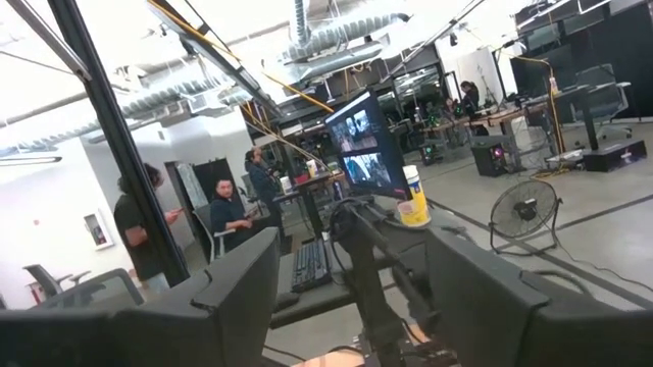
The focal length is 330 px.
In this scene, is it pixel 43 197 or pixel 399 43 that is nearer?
pixel 43 197

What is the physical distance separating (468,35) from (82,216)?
6.770 m

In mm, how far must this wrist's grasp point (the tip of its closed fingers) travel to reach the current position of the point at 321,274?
1134

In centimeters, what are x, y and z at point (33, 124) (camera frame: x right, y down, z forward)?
(-384.0, -79.4, 431.2)

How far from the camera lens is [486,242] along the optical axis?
10.231 feet

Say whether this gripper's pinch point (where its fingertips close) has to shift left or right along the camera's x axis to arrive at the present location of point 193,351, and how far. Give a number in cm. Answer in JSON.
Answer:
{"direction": "left", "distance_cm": 3.0}

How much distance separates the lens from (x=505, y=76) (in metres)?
5.468

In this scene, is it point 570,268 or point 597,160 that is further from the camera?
point 597,160

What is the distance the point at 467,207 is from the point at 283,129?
10.385 feet

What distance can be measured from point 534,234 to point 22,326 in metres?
3.460

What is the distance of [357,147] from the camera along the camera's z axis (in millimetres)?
1273

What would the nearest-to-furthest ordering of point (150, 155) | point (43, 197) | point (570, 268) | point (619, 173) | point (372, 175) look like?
1. point (372, 175)
2. point (570, 268)
3. point (619, 173)
4. point (43, 197)
5. point (150, 155)

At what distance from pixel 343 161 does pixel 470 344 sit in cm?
144.5

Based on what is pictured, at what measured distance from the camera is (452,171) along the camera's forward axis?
619.9 centimetres

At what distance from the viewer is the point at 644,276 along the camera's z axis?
201.0cm

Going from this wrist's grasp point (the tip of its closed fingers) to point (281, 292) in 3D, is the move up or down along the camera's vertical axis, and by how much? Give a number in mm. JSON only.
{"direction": "down", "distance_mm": 369}

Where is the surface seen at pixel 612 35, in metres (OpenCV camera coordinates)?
(4.033, -2.092, 4.562)

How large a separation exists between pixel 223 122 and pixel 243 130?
13.67 inches

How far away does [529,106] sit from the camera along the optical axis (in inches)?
190.97

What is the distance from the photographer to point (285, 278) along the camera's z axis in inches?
51.40

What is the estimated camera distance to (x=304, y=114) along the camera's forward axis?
571.2cm

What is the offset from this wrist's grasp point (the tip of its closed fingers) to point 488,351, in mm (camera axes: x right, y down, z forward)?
(26, 19, -36)

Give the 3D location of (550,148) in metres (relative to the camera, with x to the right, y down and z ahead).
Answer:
(3.346, -0.541, 4.827)

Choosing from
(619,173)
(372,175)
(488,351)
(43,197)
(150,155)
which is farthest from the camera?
(150,155)

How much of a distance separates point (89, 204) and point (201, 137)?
6.226 feet

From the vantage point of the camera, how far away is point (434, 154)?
253.63 inches

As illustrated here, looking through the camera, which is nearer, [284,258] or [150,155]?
[284,258]
